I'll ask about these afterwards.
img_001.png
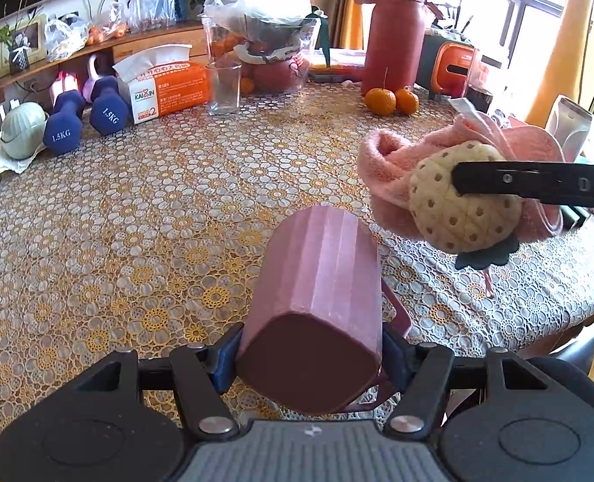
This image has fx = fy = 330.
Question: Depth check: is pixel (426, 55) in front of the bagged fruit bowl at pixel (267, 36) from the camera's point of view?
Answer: No

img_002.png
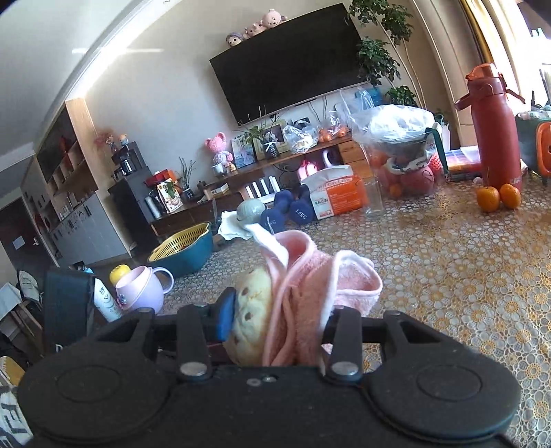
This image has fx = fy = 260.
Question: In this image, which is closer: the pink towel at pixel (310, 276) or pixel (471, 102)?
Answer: pink towel at pixel (310, 276)

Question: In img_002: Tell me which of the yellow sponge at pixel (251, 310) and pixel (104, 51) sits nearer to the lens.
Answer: yellow sponge at pixel (251, 310)

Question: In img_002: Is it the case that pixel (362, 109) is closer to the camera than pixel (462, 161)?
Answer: No

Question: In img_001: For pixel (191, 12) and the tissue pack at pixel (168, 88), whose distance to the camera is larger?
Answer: pixel (191, 12)

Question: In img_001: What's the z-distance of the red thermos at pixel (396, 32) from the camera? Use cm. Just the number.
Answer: 44.5

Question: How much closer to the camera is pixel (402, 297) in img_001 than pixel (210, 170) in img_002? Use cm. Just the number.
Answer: 207.4

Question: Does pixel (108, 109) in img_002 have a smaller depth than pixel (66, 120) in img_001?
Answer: No

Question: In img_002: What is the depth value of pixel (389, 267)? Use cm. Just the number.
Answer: 35.7

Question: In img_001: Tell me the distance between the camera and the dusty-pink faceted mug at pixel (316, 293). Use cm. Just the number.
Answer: 11.0

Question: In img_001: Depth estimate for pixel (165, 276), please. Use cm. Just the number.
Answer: 23.7

